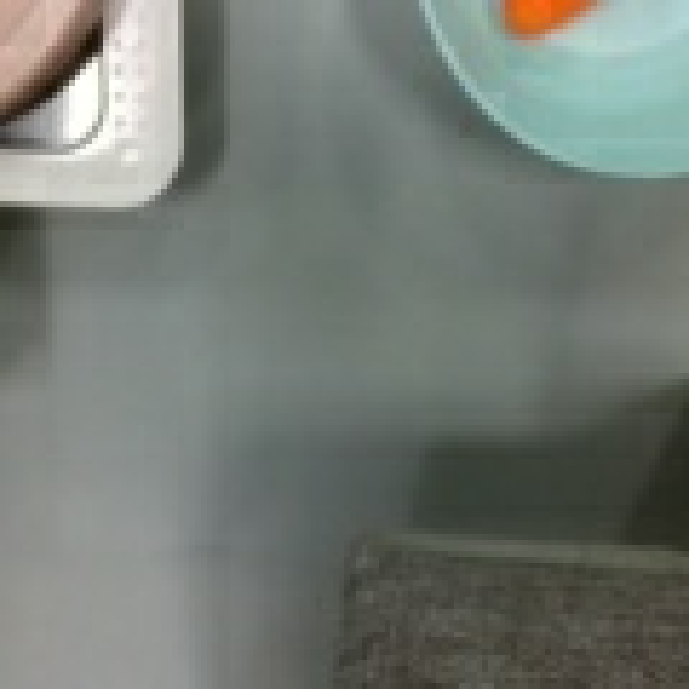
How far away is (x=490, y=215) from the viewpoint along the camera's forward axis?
27.5 centimetres

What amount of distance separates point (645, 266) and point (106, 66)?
6.76 inches

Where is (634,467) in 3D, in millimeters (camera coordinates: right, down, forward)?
(91, 33, 303)

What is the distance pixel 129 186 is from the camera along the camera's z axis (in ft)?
0.78

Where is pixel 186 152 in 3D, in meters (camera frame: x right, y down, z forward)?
(-0.057, -0.067, 0.267)

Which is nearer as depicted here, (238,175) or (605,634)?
(605,634)

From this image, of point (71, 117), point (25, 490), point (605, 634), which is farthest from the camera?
point (25, 490)

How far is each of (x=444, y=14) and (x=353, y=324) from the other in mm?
102

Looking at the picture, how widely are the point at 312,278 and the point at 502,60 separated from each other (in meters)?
0.09

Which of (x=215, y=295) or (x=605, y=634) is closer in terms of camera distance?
(x=605, y=634)

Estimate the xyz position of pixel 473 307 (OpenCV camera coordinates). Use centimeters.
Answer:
(3.3, -2.1, 28.5)

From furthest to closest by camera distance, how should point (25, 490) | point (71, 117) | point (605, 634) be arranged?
point (25, 490) > point (71, 117) > point (605, 634)

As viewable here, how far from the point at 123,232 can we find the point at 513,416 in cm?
14.1

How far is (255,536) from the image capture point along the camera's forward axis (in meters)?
0.31

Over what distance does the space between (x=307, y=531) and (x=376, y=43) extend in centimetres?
16.4

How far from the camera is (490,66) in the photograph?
24.3cm

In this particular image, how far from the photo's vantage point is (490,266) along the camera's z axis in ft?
0.92

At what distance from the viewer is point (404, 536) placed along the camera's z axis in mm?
215

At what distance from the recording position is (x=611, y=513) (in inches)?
12.14

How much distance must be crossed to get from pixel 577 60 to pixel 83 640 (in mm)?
260

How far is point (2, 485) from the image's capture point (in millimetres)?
303

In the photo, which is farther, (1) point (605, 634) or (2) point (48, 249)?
(2) point (48, 249)

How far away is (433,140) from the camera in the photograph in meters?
0.27
